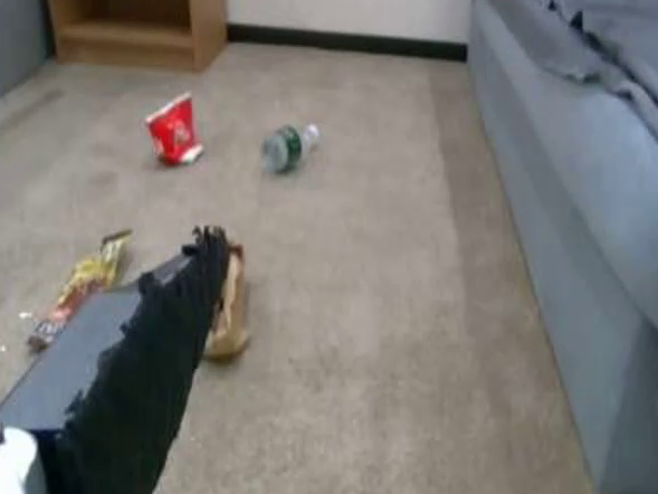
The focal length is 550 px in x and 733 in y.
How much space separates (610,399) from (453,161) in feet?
2.459

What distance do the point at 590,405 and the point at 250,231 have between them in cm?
61.1

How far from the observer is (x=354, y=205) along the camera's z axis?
42.40 inches

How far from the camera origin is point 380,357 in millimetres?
747

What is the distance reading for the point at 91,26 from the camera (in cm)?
170.9

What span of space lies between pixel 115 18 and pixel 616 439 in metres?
1.722

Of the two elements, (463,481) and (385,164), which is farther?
(385,164)

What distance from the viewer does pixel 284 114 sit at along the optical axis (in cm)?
142.3

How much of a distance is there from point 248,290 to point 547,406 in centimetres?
45.9

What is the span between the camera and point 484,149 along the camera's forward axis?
4.274ft

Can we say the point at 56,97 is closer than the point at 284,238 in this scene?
No

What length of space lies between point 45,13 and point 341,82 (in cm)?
82.7

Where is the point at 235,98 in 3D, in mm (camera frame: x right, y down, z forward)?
(-242, -295, 1498)

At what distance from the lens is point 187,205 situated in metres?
1.064

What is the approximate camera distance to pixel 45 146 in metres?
1.241

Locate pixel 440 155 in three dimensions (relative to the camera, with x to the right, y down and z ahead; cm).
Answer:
(26.6, -16.1, 126.2)

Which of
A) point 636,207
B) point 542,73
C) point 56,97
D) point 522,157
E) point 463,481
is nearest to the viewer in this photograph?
point 636,207

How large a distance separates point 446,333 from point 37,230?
0.697 meters

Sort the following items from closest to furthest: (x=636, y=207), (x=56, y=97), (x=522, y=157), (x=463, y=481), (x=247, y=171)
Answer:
(x=636, y=207) < (x=463, y=481) < (x=522, y=157) < (x=247, y=171) < (x=56, y=97)

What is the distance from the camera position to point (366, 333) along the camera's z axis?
783 millimetres

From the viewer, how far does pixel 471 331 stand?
30.97 inches

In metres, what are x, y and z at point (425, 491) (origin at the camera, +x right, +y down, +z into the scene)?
(0.106, 0.201, 0.583)
